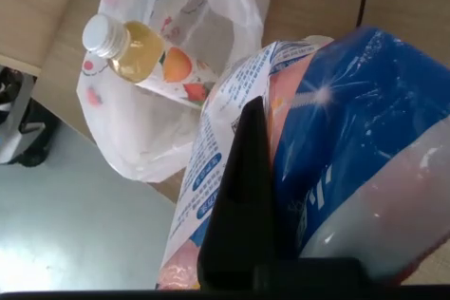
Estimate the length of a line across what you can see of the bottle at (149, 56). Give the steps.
True size ~ 5.7 cm
Opposite edges: (133, 82), (161, 38)
Size in pixels = sqrt((161 - 133)**2 + (82 - 38)**2) = 52 px
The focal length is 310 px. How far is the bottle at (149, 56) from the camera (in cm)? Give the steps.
Distance from the camera = focal length * true size / size in pixels = 310 * 5.7 / 52 = 34.0 cm
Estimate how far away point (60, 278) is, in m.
1.561
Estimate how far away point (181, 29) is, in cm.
46.7
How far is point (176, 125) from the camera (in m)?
0.434
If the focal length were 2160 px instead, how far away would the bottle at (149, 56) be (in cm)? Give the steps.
Distance from the camera = focal length * true size / size in pixels = 2160 * 5.7 / 52 = 236.8 cm
